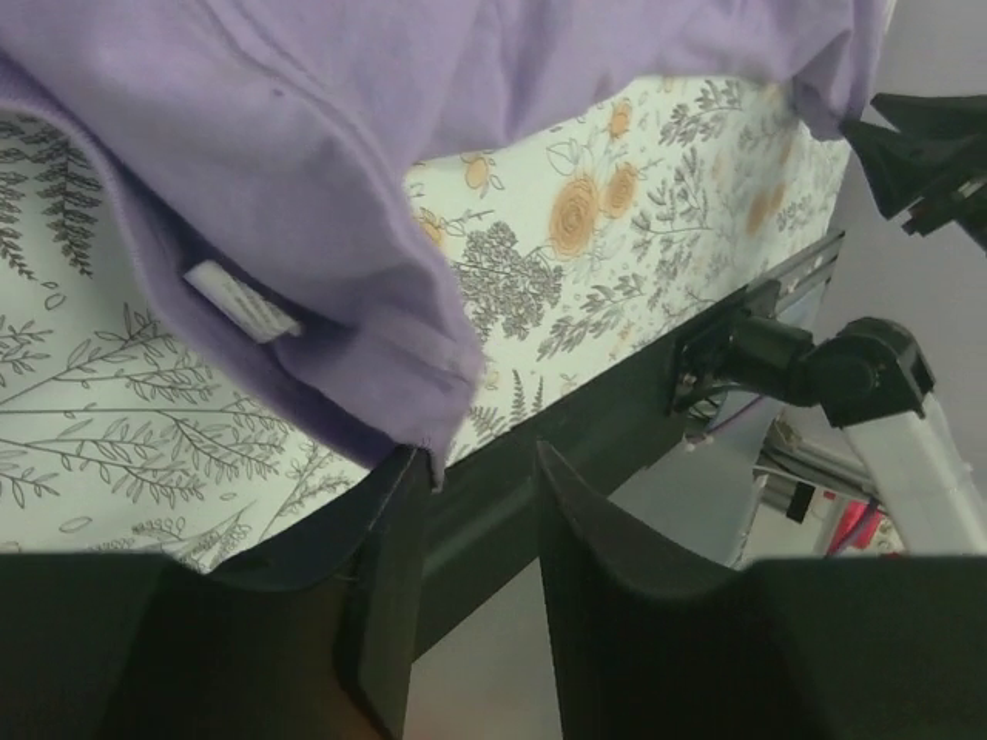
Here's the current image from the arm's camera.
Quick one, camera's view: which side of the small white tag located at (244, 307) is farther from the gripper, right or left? left
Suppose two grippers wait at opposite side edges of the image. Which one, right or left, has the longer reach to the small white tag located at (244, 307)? right
